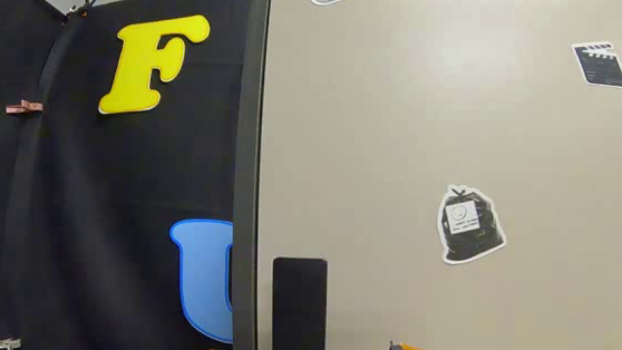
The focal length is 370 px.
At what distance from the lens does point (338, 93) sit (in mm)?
228

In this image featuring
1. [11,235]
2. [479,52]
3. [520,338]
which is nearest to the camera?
[520,338]

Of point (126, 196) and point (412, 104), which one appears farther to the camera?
point (126, 196)

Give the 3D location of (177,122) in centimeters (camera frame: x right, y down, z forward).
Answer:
(-26.9, -12.4, 68.3)

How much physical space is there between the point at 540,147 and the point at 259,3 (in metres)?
0.242

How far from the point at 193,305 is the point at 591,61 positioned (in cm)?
70.0

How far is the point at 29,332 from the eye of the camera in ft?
1.846

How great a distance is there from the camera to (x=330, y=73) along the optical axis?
23.2 centimetres

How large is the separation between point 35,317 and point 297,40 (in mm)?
847

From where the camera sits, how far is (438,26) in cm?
22.2

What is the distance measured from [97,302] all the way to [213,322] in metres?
0.265

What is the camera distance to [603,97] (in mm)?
186

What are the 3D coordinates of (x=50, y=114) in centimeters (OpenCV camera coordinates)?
(-62.3, -17.4, 68.6)

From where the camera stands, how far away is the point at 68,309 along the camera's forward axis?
594 mm

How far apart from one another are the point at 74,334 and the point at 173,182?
1.506ft

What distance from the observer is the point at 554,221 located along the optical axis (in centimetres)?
18.1

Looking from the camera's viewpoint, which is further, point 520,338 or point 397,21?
point 397,21

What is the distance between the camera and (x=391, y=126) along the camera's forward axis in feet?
0.706

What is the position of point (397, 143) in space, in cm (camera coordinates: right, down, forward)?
(5.3, -2.2, 21.3)

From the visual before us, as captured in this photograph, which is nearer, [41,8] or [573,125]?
[573,125]

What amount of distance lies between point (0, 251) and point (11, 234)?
0.176 feet

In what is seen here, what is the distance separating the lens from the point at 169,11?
2.492 ft

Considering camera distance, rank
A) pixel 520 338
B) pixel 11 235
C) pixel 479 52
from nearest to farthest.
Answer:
pixel 520 338
pixel 479 52
pixel 11 235
